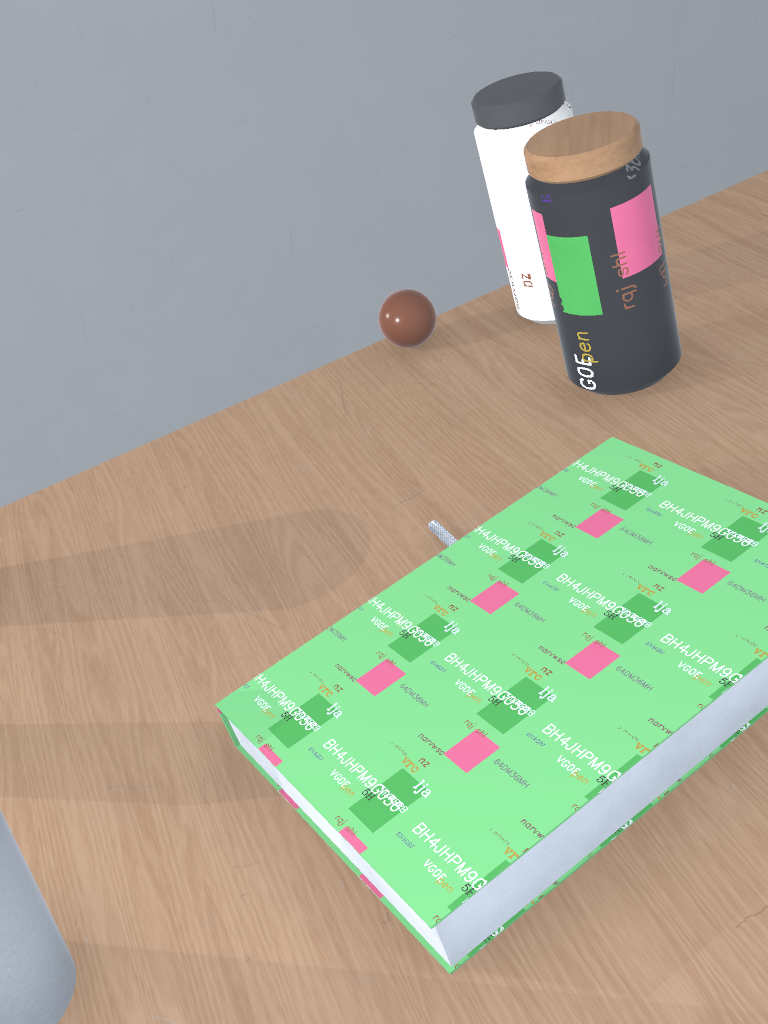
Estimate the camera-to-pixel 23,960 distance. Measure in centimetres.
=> 44.9cm or so.
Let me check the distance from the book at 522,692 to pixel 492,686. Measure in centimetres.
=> My estimate is 1.4cm.
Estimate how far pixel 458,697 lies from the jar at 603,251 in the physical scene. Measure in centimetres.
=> Roughly 28.0cm in a straight line.
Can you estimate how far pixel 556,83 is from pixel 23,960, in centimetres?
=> Roughly 56.2cm in a straight line.
